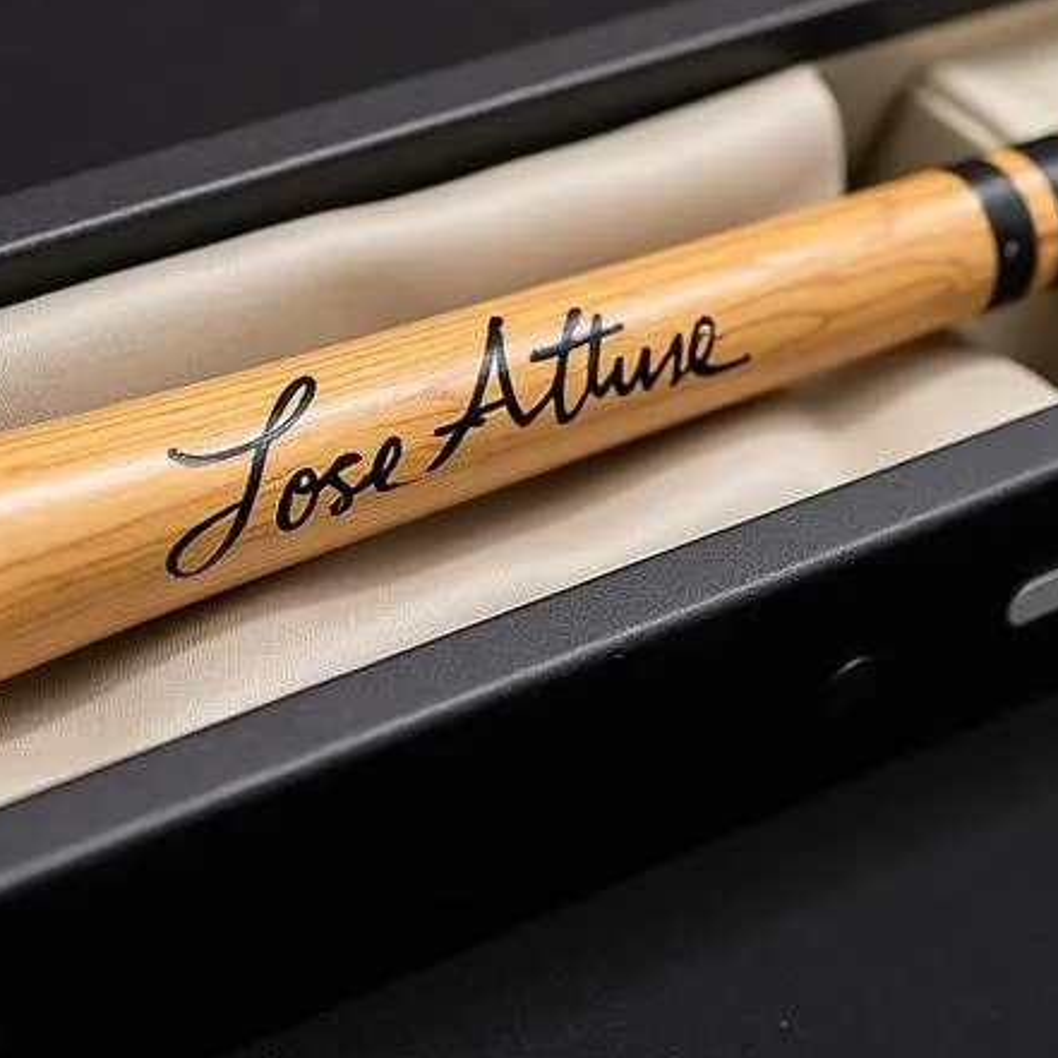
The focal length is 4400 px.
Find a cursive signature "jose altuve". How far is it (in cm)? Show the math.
Pixel: (483, 406)
Endpoints: (169, 560), (713, 327)
Span in the image = sqrt((713 - 169)^2 + (560 - 327)^2) = 592 px
Real span ≈ 9.2 cm
Distance from the camera = focal length * real span / span in the image = 4400 * 9.2 / 592 = 68.4 cm
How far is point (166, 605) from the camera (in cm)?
66.6
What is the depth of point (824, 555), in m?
0.643
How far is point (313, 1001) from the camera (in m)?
0.657
